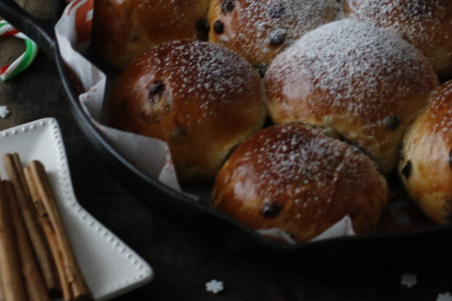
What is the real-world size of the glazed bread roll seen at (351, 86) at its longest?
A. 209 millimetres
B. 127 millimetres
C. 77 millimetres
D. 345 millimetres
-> C.
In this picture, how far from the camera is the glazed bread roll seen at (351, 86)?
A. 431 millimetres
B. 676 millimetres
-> B.
